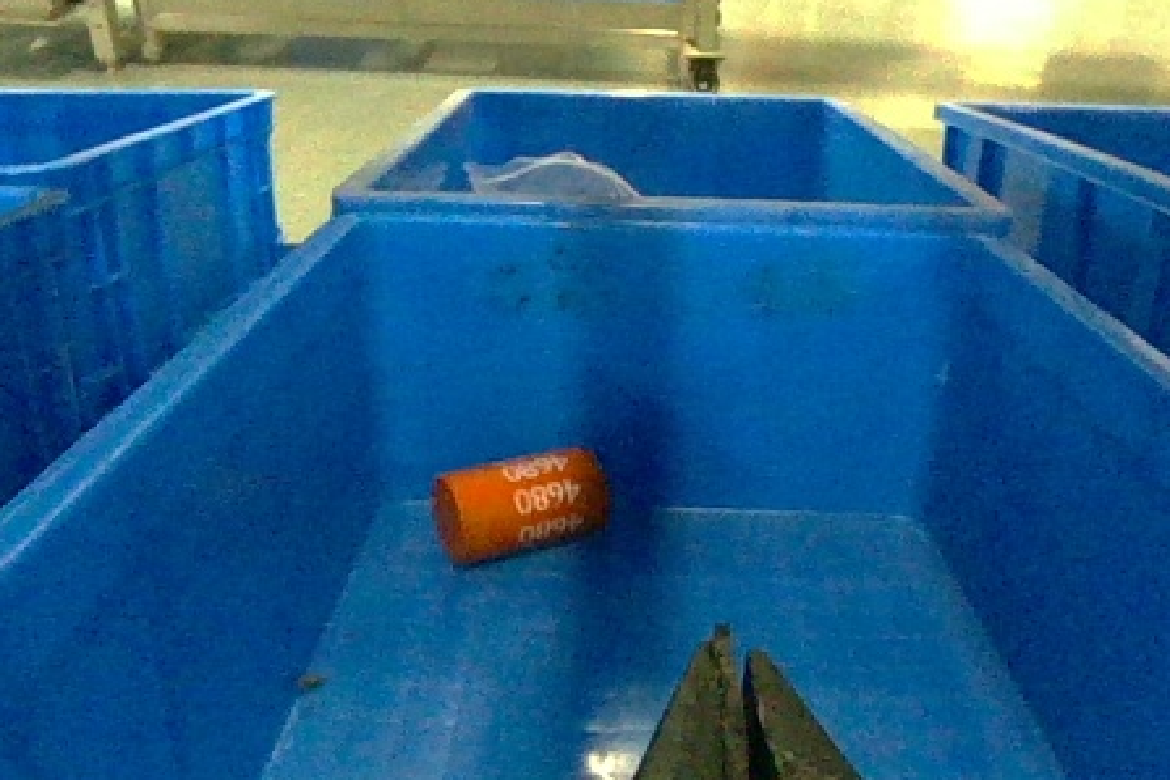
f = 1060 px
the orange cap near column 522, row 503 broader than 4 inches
no
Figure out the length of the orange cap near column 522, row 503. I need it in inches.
3 inches or so.
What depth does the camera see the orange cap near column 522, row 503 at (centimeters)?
51 centimeters, roughly.
